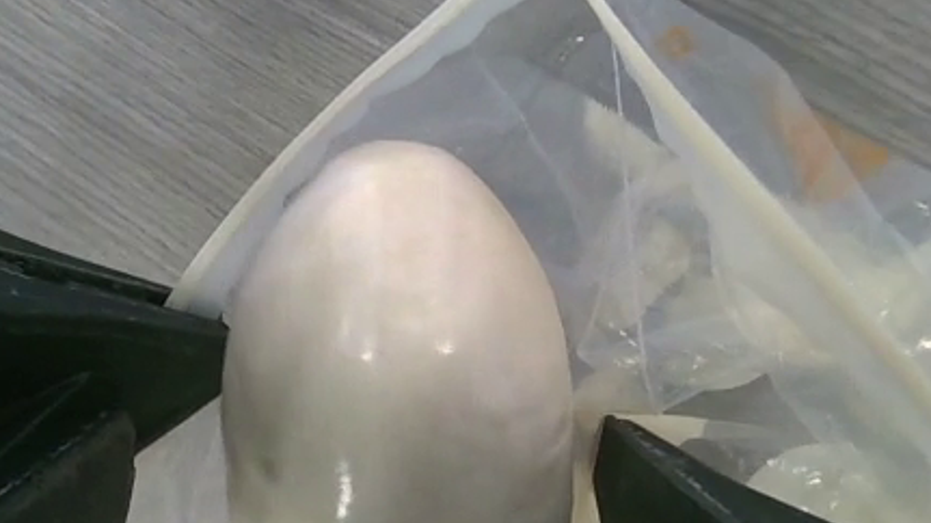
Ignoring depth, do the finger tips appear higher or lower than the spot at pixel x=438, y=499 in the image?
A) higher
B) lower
A
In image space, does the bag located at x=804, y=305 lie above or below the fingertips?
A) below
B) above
B
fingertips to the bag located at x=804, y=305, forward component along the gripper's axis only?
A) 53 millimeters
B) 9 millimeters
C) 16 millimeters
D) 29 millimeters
A
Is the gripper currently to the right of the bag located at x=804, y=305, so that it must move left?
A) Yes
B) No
B
